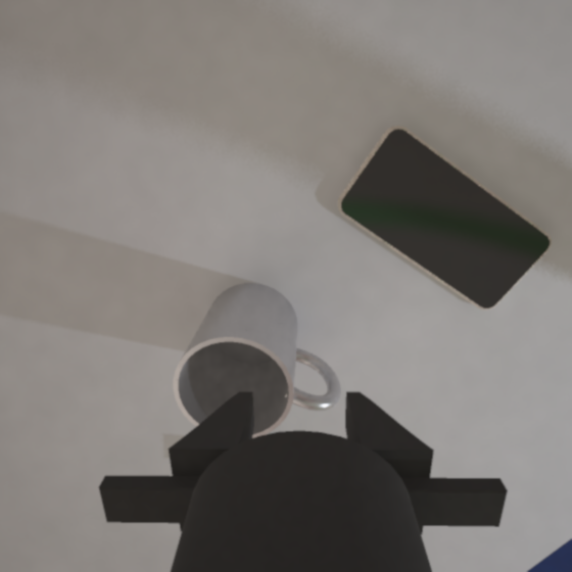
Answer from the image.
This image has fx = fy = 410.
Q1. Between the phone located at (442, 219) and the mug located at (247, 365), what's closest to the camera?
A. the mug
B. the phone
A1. B

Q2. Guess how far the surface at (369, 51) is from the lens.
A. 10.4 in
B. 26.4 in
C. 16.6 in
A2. A

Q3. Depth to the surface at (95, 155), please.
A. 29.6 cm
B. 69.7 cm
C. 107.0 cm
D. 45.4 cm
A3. A

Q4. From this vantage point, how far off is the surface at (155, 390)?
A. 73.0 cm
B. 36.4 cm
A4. B

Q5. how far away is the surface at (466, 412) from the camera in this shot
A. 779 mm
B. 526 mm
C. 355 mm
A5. C

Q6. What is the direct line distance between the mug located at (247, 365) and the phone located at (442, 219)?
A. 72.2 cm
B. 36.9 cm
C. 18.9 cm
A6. C

